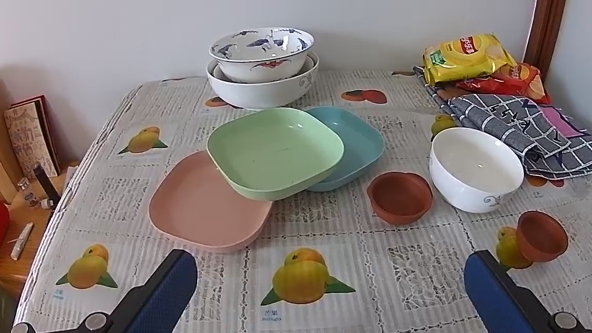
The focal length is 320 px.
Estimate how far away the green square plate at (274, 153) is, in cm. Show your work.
Actual size ≈ 13.7 cm
Opposite edges: (225, 176), (326, 125)
Size in the image = √((326 - 225)² + (176 - 125)²) = 113 px
Distance = focal length × actual size / size in the image = 320 × 13.7 / 113 = 38.8 cm
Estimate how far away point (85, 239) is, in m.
0.30
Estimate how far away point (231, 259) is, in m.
0.31
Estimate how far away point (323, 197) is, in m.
0.38
